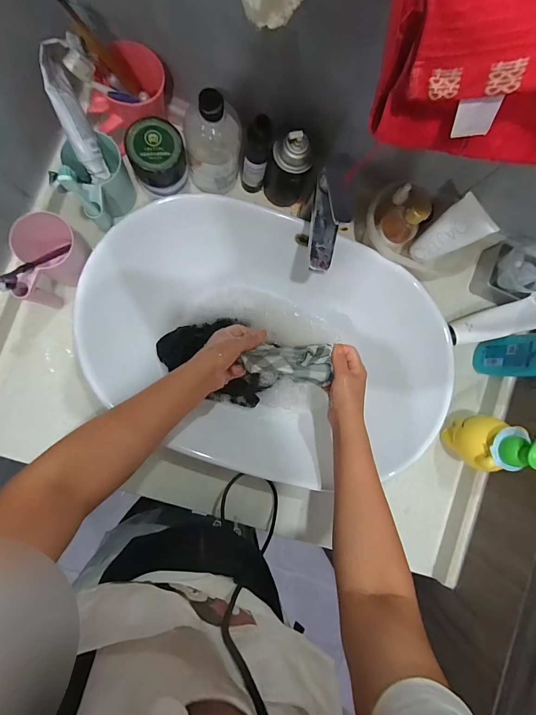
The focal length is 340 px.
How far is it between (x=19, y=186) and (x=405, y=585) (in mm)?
679

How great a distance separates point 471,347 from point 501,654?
45.0 centimetres

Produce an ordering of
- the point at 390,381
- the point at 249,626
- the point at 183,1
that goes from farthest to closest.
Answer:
1. the point at 390,381
2. the point at 183,1
3. the point at 249,626

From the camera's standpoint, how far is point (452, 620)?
0.53 m

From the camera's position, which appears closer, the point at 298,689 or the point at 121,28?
the point at 298,689

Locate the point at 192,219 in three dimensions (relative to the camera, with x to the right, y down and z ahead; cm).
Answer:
(-12.0, -22.0, 54.2)

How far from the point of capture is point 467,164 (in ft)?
1.61

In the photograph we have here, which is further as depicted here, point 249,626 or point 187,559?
point 187,559

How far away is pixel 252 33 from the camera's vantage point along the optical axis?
0.42m

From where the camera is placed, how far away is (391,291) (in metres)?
0.59

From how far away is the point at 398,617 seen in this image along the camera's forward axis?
325 mm

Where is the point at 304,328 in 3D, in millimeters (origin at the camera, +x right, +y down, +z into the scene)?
(68, -54, 637)

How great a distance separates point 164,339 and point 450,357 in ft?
1.52

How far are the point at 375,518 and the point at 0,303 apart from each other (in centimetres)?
57.6

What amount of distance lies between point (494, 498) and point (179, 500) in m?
0.50

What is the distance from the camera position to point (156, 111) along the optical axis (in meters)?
0.49

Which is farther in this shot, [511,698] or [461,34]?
[511,698]

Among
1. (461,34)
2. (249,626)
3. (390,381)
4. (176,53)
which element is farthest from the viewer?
(390,381)

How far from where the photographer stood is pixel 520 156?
0.927ft

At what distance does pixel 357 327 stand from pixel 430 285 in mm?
158

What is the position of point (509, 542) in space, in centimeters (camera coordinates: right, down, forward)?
(34.8, 26.7, 49.0)

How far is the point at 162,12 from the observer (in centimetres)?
40.8

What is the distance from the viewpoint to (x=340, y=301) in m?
0.62
